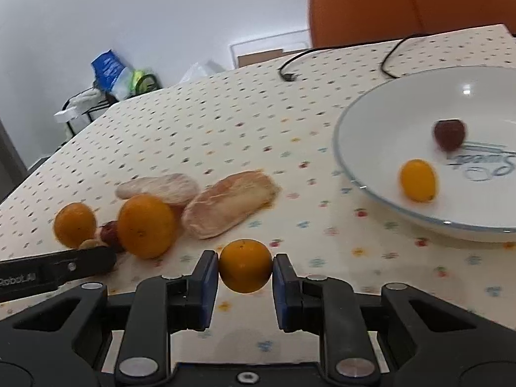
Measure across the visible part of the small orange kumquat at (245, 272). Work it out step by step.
Physical span ≈ 2.0 cm
Opposite edges: (245, 239), (245, 293)
Apparent span = 293 − 239 = 54 px
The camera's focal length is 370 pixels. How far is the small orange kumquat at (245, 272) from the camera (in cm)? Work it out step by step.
Depth = focal length × physical span / apparent span = 370 × 2.0 / 54 = 13.7 cm
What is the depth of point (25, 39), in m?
2.027
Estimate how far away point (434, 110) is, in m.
0.275
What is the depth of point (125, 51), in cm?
195.1
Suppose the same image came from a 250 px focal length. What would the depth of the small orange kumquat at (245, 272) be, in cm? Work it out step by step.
Depth = focal length × physical span / apparent span = 250 × 2.0 / 54 = 9.3 cm
